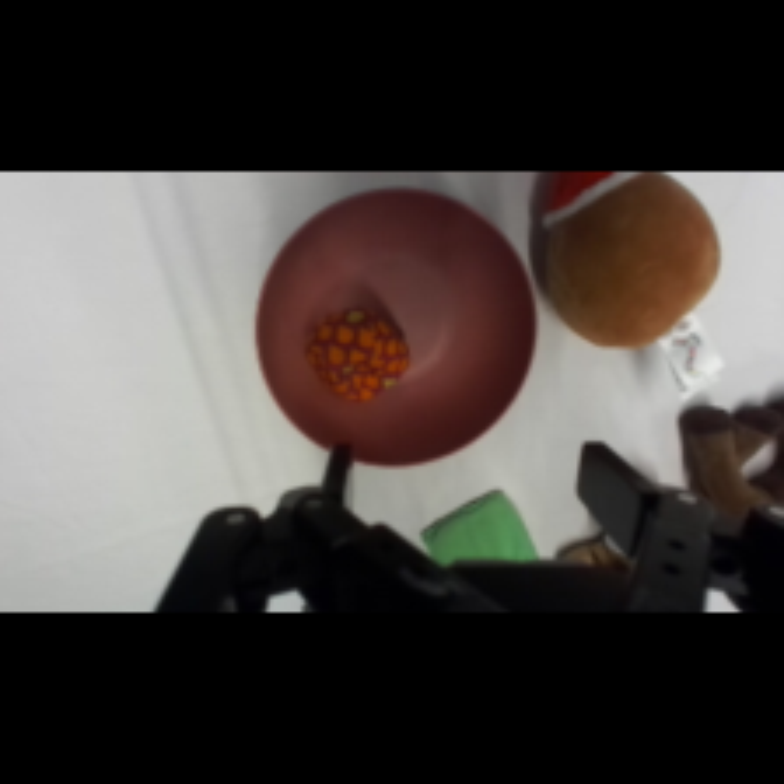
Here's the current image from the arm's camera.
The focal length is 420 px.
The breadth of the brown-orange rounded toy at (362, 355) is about 65 mm.
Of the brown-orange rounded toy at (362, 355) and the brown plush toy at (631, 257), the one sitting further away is the brown-orange rounded toy.
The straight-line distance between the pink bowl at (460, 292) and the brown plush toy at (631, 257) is 110 mm.
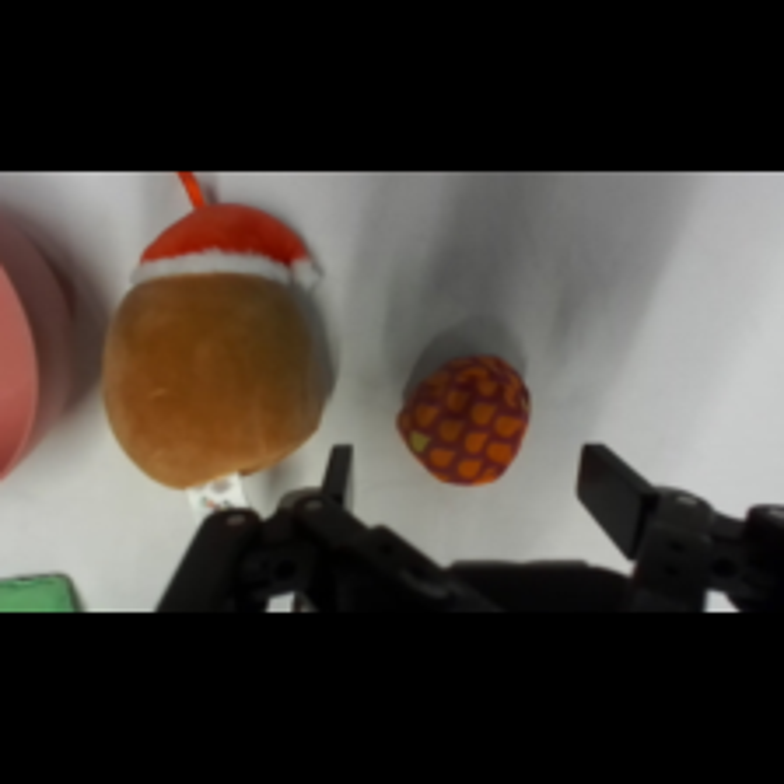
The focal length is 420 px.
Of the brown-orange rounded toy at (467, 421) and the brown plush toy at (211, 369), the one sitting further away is the brown-orange rounded toy.
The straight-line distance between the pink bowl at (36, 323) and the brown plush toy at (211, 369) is 84 mm.
